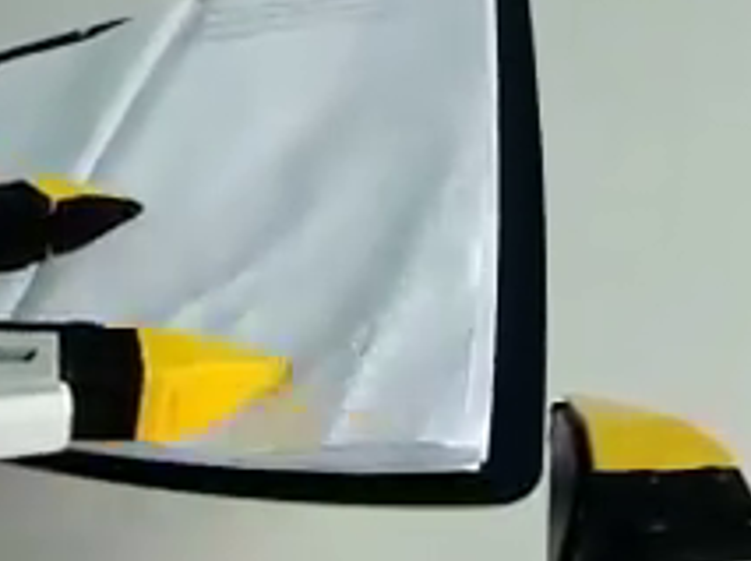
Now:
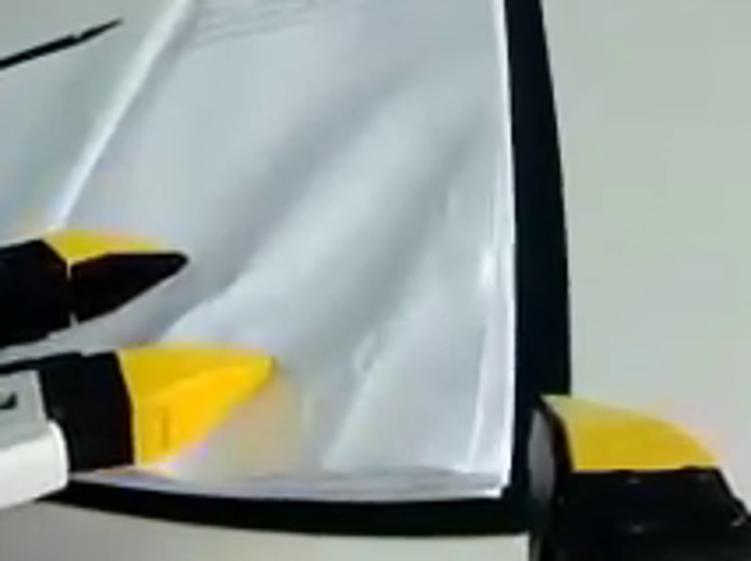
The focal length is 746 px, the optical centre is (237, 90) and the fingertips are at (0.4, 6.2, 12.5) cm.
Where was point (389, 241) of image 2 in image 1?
[384, 237]
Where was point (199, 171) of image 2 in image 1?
[201, 166]
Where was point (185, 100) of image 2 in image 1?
[188, 98]
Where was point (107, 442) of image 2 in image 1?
[112, 414]
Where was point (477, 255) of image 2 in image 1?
[467, 251]
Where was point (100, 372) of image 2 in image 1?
[116, 344]
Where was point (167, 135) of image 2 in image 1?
[170, 132]
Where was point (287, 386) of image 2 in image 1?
[290, 378]
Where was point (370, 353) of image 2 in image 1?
[365, 340]
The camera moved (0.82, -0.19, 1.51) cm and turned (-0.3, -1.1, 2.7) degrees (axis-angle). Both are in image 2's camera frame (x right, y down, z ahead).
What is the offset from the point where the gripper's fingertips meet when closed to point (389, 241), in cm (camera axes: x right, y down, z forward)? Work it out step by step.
In image 1: (384, 237)
Lens distortion: small
Corrected for the turn = (384, 237) rotated by (0.3, 1.1, -2.7) degrees = (405, 226)
Shift in x = 405 - 389 = 16 px
Pixels from centre = 405 - 237 = 168 px
Depth = (focal length × move right - pixels from centre × move ahead) / shift = (746 × 0.82 - 168 × 1.51) / 16 = (611.72 - 253.68) / 16 = 358.04 / 16 = 22.4 cm
Right of the camera ≈ 4.7 cm
Down from the camera ≈ 4.7 cm
Offset = (right, down, depth) - fingertips = (4.7, 4.7, 22.4) - (0.4, 6.2, 12.5) = (4.3, -1.5, 9.9) cm
Would closing now pinch that exact spot? no
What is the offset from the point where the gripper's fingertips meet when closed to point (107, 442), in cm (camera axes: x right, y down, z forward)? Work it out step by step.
In image 1: (112, 414)
Lens distortion: too large to triangulate
Estimated depth ≈ 17.6 cm
Right of the camera ≈ -3.4 cm
Down from the camera ≈ 9.1 cm
Offset = (right, down, depth) - fingertips = (-3.4, 9.1, 17.6) - (0.4, 6.2, 12.5) = (-3.8, 2.9, 5.1) cm
Would closing now pinch that exact spot? no
